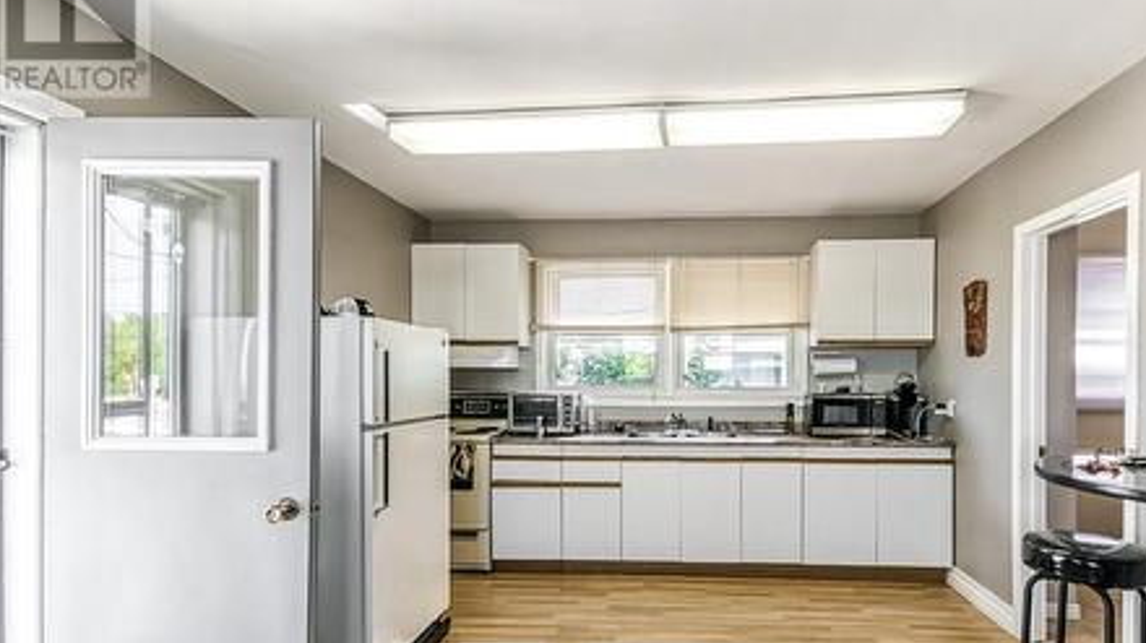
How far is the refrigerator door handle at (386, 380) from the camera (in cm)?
271.1
